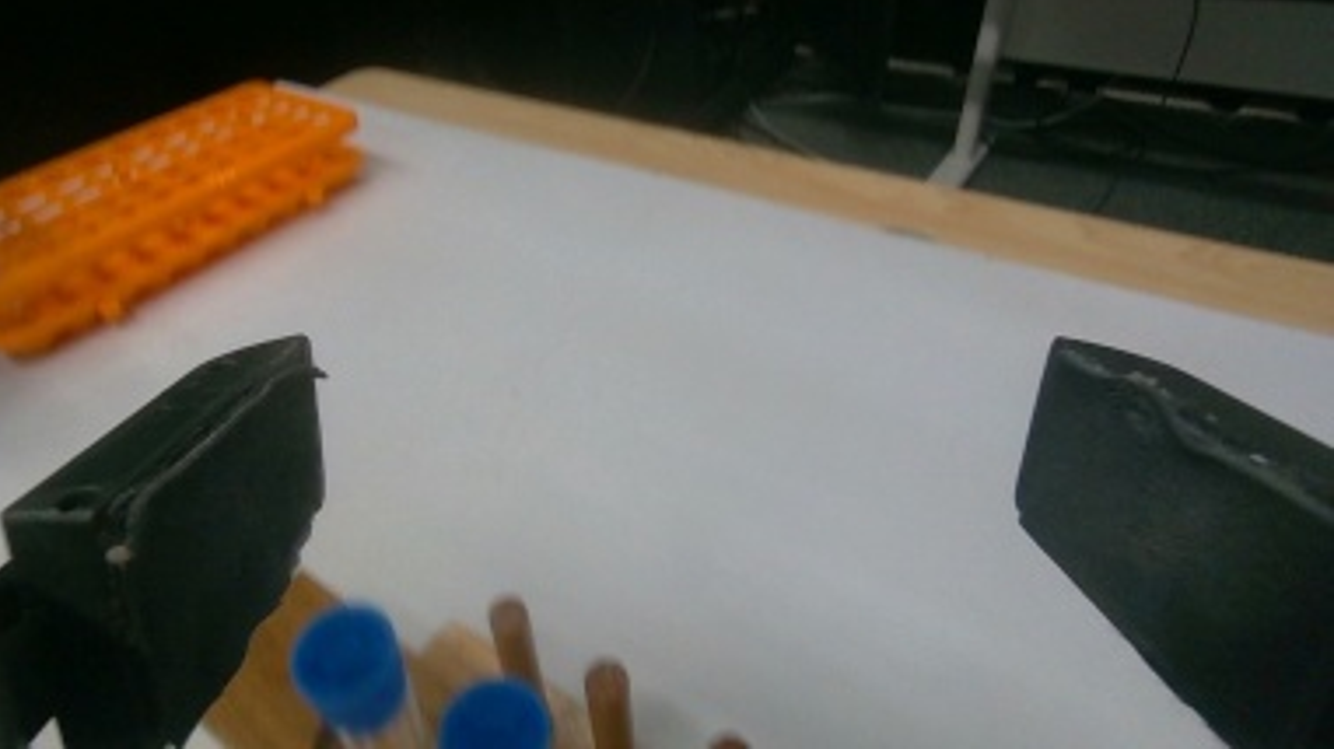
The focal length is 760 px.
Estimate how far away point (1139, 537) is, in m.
0.07
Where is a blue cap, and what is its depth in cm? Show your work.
Pixel: (505, 705)
Opposite edges: (446, 714), (547, 714)
Size in the image = 547 - 446 = 101 px
Real size ~ 1.5 cm
Distance from the camera = focal length * real size / size in the image = 760 * 1.5 / 101 = 11.3 cm
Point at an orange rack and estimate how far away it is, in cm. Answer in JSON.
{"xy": [103, 222], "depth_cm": 40.4}
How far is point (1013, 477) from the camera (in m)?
0.28
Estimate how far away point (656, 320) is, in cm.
37.3
